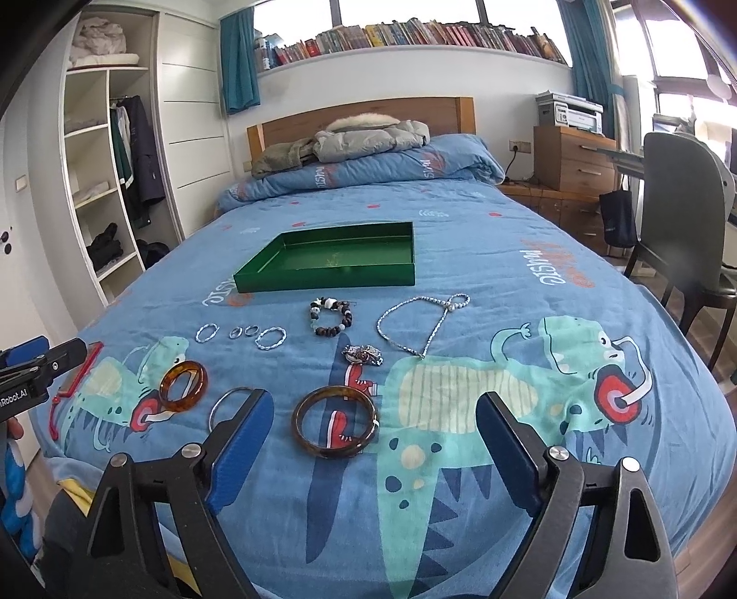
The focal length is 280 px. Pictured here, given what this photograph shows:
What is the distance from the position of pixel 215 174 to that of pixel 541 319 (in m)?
2.125

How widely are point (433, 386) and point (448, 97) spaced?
6.249ft

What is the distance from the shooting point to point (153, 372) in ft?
1.020

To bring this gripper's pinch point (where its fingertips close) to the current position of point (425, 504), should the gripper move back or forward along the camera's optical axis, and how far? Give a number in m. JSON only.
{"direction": "forward", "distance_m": 0.041}

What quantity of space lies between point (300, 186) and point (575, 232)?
1.707 metres

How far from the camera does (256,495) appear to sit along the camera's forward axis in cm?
18.0

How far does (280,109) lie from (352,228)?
1.708 meters

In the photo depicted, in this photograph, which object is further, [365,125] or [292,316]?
[365,125]

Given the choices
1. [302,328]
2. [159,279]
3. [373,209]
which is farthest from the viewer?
[373,209]

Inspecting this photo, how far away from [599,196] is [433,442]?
1891 mm

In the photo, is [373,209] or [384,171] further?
[384,171]

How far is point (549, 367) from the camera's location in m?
0.249

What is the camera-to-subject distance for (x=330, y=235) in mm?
603

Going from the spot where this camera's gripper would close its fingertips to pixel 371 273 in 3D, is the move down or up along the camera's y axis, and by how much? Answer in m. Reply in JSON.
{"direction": "up", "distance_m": 0.095}

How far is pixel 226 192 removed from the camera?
1.361 metres

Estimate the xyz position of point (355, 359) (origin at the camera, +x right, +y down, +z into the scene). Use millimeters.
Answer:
(-21, 46, 292)

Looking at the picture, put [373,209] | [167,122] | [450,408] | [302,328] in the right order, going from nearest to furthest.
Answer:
[450,408] → [302,328] → [373,209] → [167,122]

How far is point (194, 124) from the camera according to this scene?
1277 mm

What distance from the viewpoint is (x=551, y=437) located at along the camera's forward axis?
188 millimetres

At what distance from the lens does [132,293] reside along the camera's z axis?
0.584 meters

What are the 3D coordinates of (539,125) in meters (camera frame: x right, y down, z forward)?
(1.158, -1.337, 1.421)

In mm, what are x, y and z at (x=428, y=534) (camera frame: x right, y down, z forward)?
(37, 153, 152)

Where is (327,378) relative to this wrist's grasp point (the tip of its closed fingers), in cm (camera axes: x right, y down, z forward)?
(-4.9, 2.7, 14.7)

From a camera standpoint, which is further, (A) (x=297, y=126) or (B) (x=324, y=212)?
(A) (x=297, y=126)

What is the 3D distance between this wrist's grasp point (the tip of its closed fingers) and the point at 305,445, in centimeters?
12.7

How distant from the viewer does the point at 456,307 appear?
1.156ft

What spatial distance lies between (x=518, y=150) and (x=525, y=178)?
0.210 meters
